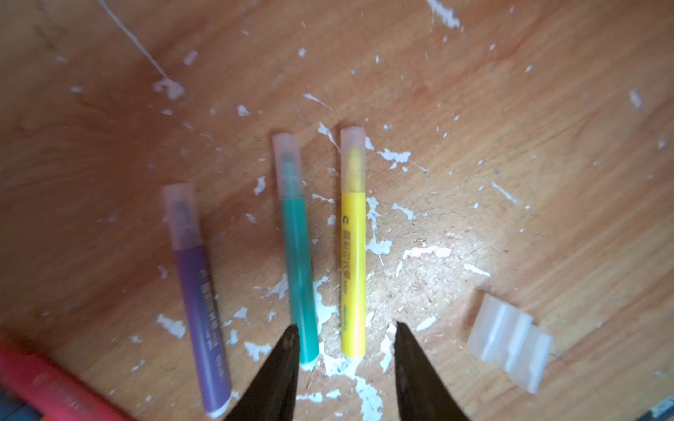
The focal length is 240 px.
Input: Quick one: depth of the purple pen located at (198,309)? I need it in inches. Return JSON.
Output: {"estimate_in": 5.6}
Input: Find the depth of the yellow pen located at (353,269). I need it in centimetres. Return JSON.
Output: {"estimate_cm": 14.3}
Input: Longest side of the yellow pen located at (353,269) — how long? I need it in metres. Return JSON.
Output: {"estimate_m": 0.132}
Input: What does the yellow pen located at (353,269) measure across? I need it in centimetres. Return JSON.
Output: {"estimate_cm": 1.5}
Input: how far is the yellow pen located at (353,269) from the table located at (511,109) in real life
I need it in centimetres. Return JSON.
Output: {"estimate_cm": 14.0}
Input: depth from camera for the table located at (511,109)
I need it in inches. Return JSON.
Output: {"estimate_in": 6.1}
